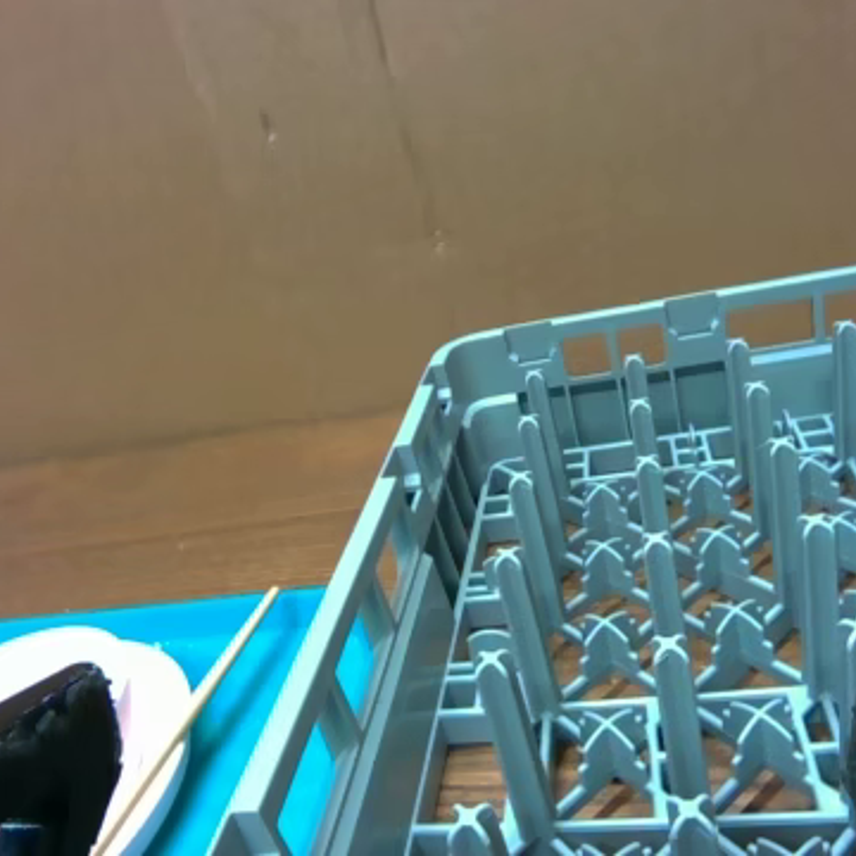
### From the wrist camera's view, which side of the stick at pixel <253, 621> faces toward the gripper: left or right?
Right.

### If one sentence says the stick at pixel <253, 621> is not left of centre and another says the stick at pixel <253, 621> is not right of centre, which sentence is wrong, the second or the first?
The first.

